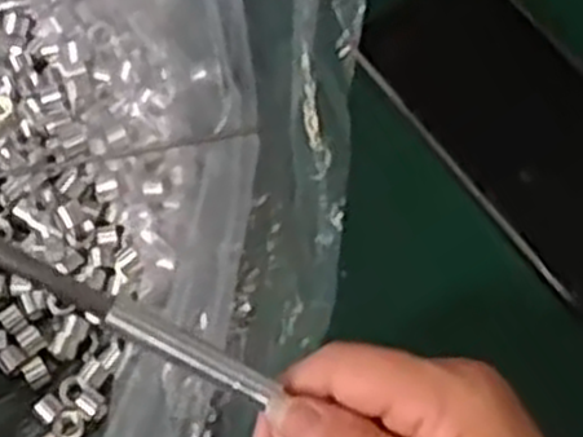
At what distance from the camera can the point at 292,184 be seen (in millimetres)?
424

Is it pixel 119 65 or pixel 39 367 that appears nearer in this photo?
pixel 39 367

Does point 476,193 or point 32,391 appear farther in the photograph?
point 476,193

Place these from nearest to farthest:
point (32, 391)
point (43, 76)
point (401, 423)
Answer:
point (401, 423) → point (32, 391) → point (43, 76)

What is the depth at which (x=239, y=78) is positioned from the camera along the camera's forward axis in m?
0.427

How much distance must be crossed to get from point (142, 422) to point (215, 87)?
14.2 centimetres

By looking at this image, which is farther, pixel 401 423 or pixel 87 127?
pixel 87 127

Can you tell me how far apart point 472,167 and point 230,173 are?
10.6 centimetres

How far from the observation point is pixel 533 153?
1.470 feet

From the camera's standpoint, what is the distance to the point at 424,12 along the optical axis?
46.7 cm

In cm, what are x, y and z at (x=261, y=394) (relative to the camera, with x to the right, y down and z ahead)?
(-1.0, 5.8, 34.2)

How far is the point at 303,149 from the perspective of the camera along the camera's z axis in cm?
42.1

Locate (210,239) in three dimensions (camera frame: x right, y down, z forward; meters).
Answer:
(-0.033, 0.009, 0.414)

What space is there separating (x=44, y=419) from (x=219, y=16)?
18.3 centimetres

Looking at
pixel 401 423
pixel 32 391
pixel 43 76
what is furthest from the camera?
pixel 43 76

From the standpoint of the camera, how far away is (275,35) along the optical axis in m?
0.452

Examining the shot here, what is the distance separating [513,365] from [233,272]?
128mm

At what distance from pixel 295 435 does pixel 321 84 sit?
0.148 metres

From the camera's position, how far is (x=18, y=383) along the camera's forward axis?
1.298 ft

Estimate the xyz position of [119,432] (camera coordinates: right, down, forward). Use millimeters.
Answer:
(-64, 80, 382)

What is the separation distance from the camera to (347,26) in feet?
1.398

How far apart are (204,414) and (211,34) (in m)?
0.160

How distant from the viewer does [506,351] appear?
45.4cm
